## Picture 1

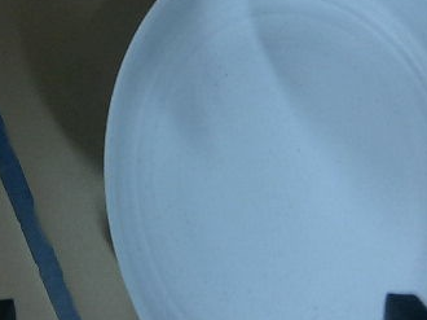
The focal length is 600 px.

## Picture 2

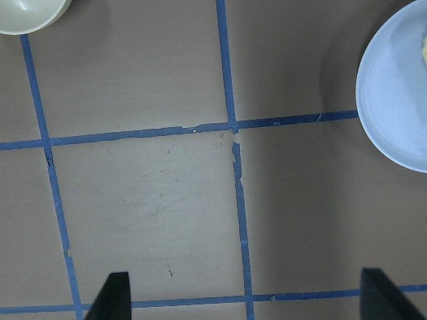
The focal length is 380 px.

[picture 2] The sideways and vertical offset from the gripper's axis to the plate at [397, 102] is 20.3cm to the right and 7.4cm up.
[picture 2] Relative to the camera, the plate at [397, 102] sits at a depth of 44.5cm.
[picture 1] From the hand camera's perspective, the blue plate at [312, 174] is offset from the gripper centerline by 1.0cm up.
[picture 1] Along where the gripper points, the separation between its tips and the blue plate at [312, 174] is 11.2cm.
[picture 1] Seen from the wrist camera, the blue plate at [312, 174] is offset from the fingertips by 6.0cm to the right.
